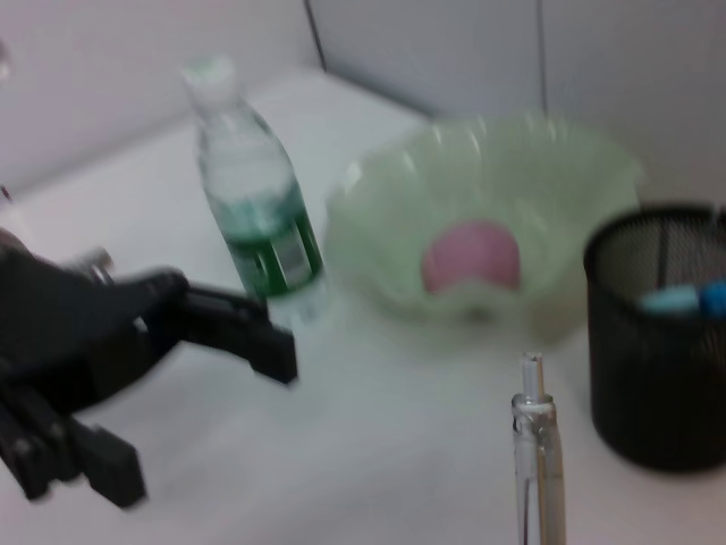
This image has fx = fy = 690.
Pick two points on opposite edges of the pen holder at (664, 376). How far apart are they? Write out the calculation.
True size ≈ 13.0 cm
Edges: (655, 203), (655, 469)
Size in pixels = 469 - 203 = 266 px
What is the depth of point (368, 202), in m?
0.52
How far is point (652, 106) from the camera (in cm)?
45.7
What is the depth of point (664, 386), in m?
0.31
